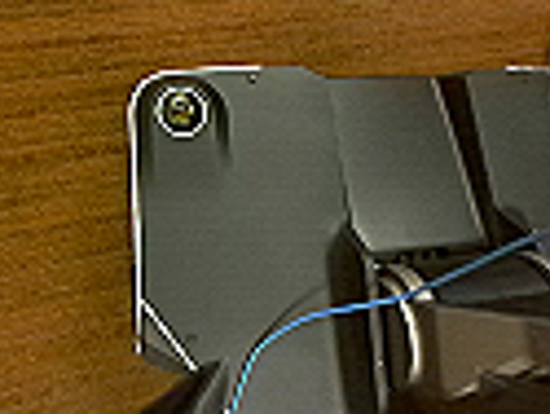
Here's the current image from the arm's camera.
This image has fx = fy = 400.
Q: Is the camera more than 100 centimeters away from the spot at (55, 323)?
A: no
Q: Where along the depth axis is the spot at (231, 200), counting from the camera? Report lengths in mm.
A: 433 millimeters
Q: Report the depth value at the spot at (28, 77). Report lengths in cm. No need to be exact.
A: 69 centimeters
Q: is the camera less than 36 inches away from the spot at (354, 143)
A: yes
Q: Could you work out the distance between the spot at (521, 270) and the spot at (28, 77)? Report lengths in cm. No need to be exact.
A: 78 centimeters
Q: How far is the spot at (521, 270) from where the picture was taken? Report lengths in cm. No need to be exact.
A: 38 centimeters
